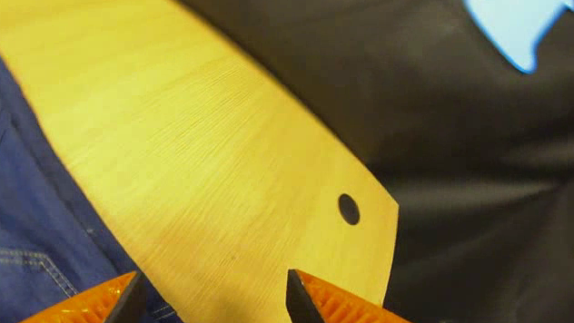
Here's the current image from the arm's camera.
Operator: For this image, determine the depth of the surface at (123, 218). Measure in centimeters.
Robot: 21.4 cm.
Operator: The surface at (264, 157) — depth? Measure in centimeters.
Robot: 37.3 cm.
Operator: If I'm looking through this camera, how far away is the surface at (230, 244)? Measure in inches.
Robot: 10.9 in.
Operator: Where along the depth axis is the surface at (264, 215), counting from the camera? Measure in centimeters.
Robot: 32.7 cm.
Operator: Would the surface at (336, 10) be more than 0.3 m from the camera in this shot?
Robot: Yes.
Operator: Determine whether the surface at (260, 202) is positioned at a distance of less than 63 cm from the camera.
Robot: Yes.
